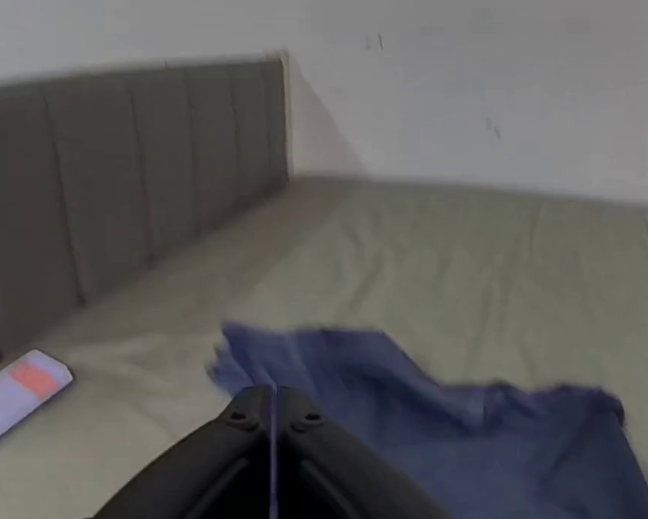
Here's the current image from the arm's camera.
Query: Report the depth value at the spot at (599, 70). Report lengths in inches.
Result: About 36.4 inches.
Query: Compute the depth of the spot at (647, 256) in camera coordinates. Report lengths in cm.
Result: About 72.0 centimeters.
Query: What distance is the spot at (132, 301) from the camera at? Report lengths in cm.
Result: About 60.1 centimeters.
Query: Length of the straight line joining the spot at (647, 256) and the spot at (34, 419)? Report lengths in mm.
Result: About 1027 millimeters.
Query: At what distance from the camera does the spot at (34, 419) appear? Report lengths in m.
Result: About 0.368 meters.
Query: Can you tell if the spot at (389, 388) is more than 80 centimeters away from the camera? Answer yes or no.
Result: No.
